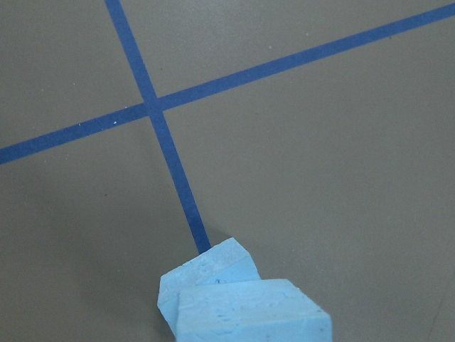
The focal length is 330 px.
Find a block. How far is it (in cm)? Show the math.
Location: (263, 310)
Edge pixels: (178, 310), (323, 310)
Apparent size = 323 − 178 = 145 px
Actual size ≈ 6.3 cm
Depth = focal length × actual size ÷ apparent size = 330 × 6.3 ÷ 145 = 14.3 cm
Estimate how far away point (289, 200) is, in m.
0.253
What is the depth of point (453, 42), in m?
0.278
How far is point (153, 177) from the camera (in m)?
0.237
